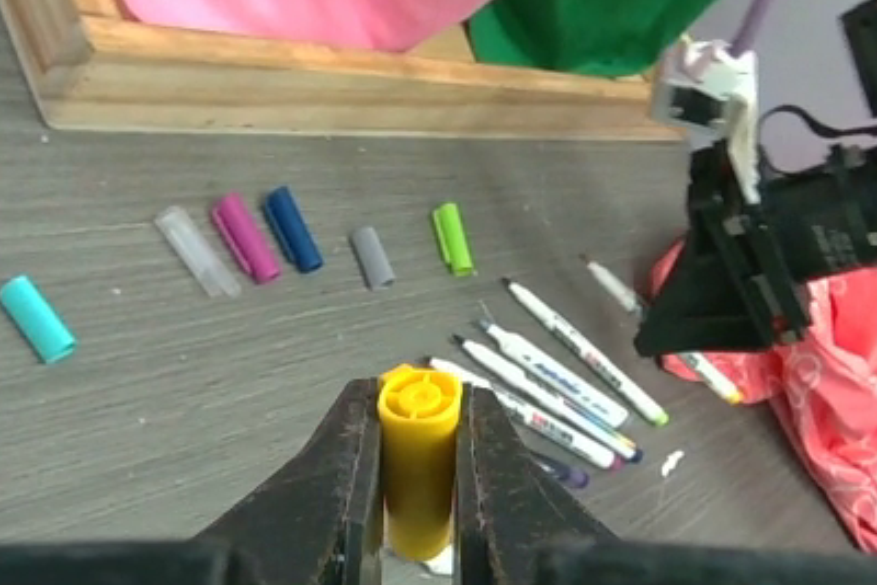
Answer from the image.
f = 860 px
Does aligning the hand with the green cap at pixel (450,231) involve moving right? yep
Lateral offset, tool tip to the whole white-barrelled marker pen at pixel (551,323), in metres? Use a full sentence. The side offset from the fingertips to the whole white-barrelled marker pen at pixel (551,323) works out to 0.074 metres to the right.
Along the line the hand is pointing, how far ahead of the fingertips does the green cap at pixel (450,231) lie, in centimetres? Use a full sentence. Only counting the approach direction, the green cap at pixel (450,231) is forward of the fingertip plane by 24.7 centimetres.
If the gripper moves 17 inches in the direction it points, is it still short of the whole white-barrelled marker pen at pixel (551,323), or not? nope
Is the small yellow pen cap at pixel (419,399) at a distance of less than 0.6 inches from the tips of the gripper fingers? nope
